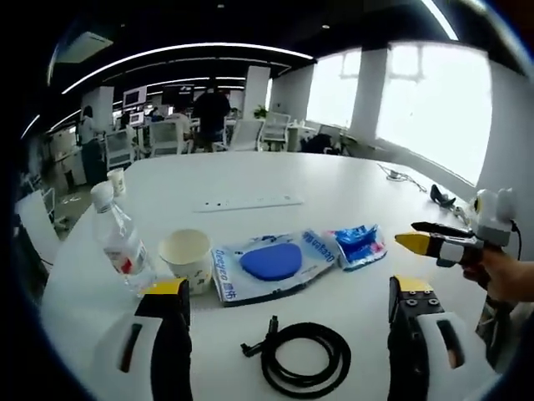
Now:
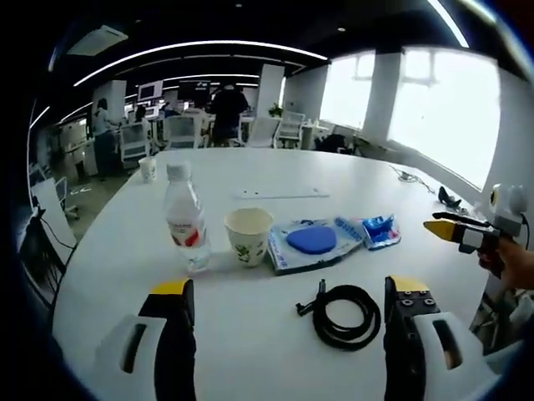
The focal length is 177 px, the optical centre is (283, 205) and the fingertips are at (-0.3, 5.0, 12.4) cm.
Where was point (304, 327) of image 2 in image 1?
[252, 372]
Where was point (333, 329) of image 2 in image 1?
[285, 376]
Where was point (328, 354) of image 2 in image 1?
out of view
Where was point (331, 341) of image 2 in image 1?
[283, 390]
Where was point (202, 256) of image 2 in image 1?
[143, 282]
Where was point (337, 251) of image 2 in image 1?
[301, 276]
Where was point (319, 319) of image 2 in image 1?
[269, 364]
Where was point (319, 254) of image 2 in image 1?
[278, 280]
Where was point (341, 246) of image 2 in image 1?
[307, 268]
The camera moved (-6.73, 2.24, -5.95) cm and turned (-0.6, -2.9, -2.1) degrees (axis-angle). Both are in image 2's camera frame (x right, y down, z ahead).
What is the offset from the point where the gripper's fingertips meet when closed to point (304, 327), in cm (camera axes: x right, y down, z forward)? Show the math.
In image 1: (252, 372)
Lens distortion: too large to triangulate
Depth by eye ≈ 19.9 cm
Right of the camera ≈ 2.9 cm
Down from the camera ≈ 16.7 cm
From the fingertips = (right, down, depth) − fingertips = (2.9, 16.7, 19.9) − (-0.3, 5.0, 12.4) = (3.2, 11.7, 7.5) cm
Is that point where the fingertips would close? no
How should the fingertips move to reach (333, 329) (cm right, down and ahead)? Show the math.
In image 1: (285, 376)
Lens distortion: too large to triangulate
Depth by eye ≈ 19.0 cm
Right of the camera ≈ 6.8 cm
Down from the camera ≈ 16.8 cm
From the fingertips = (right, down, depth) − fingertips = (6.8, 16.8, 19.0) − (-0.3, 5.0, 12.4) = (7.1, 11.8, 6.6) cm
Is that point where the fingertips would close? no
